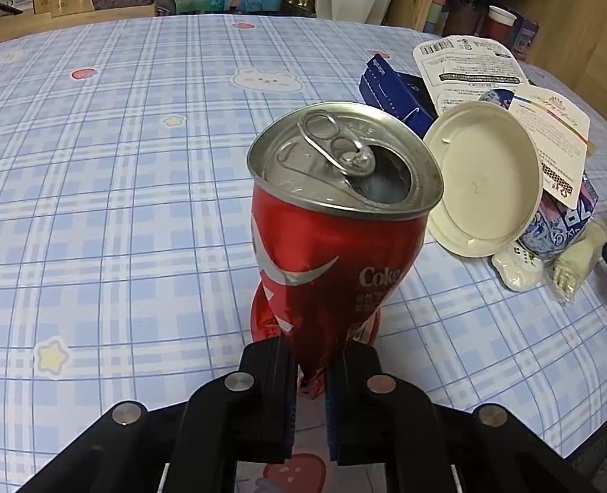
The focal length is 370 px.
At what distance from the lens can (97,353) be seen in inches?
5.57

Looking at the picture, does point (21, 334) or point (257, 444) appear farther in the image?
point (21, 334)

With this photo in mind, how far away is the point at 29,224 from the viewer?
0.571 feet

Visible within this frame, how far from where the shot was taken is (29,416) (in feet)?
0.373

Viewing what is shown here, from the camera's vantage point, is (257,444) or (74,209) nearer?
(257,444)

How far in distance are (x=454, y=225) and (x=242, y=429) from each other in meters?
0.180

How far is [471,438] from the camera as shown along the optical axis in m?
0.063

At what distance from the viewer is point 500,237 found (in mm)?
181

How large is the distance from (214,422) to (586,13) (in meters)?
0.984

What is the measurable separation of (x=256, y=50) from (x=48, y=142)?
9.76 inches

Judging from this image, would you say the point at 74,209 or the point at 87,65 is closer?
the point at 74,209

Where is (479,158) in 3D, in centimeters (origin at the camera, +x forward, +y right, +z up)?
(19.1, 10.2, 4.9)

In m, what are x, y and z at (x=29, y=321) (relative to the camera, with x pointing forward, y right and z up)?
(0.141, -0.135, -0.040)

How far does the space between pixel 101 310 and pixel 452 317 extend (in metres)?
0.181

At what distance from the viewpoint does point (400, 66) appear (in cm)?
40.7

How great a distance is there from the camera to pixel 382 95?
0.282 m

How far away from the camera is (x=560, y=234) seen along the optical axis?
0.191 m
